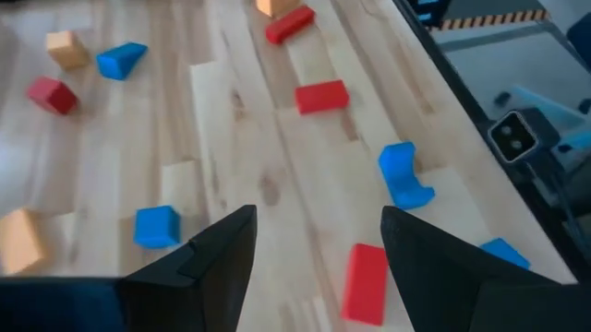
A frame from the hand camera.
Q: Find the left/right offset of the red bar relative to the tips of the gripper. [inches] Answer in a sentence.
A: Measured sideways from the fingers, the position of the red bar is 1.7 in right.
Q: To have my jaws aim straight at the red bar, which way in my camera view: up or down? Answer in a sentence.
A: Judging by the wrist camera, the tool tip reaches alignment with the red bar by moving down.
Q: Guess how far the blue arch is from the lens. [inches] Answer in a sentence.
A: The scene depth at the blue arch is 12.0 in.
Q: From the jaws, how far left or right is the blue arch (inches)? Answer in a sentence.
A: In the left-right direction, the blue arch is displaced from the claw by 3.9 in right.
Q: Sideways distance, fingertips to the blue cube (inches)? Answer in a sentence.
A: The horizontal offset in the image from the tool tip to the blue cube is 5.3 in left.
